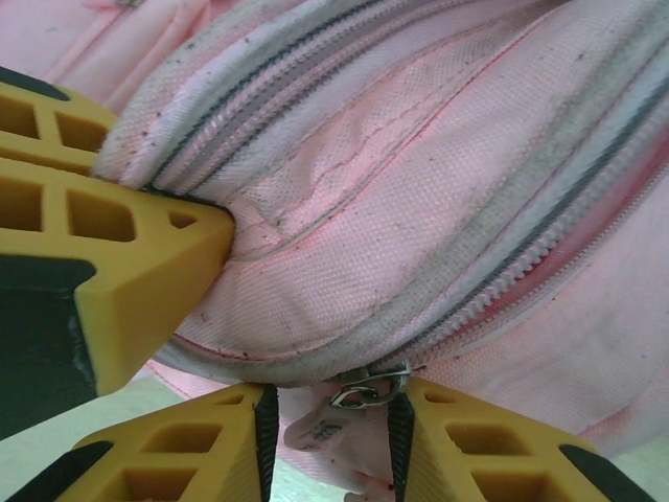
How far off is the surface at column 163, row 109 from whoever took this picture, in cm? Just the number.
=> 7.1
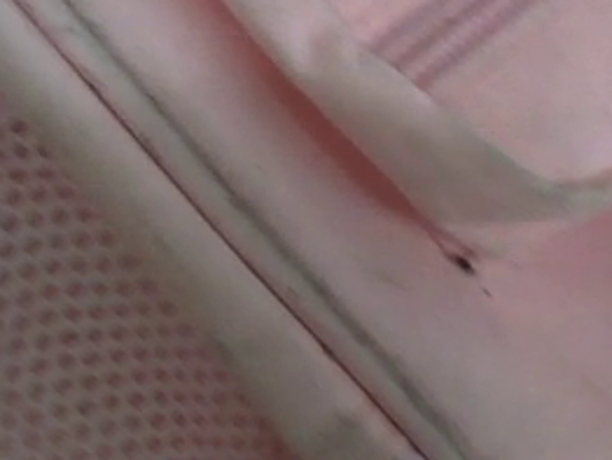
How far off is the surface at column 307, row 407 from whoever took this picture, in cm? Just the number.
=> 10.9
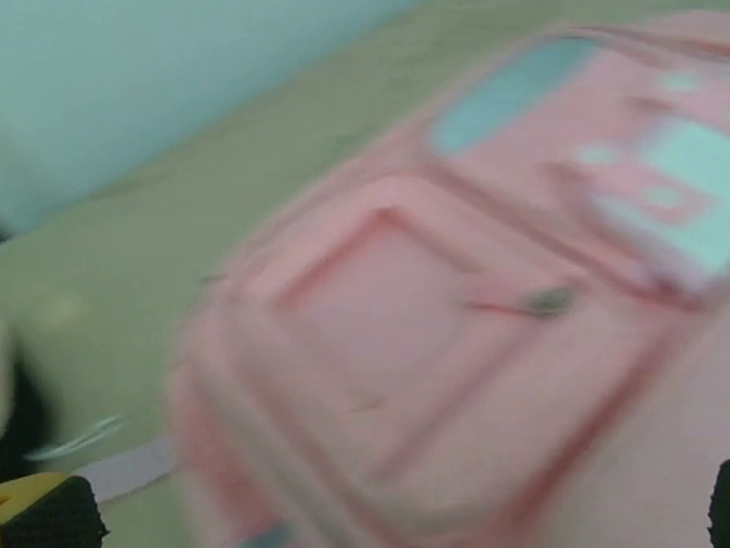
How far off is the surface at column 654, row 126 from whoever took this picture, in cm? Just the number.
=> 27.2
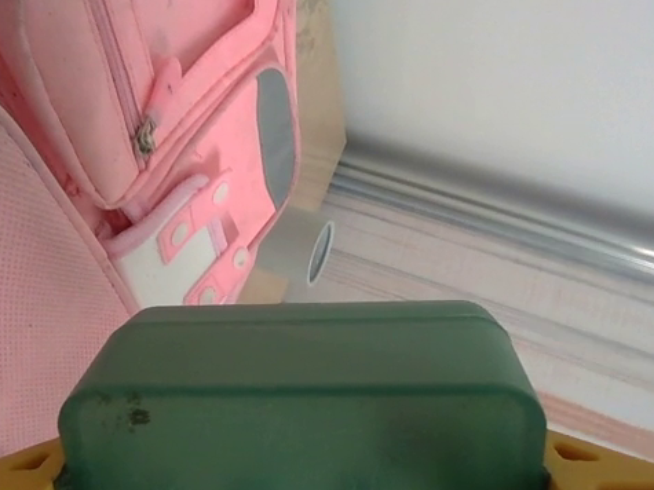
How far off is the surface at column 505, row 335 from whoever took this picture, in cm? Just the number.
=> 8.1
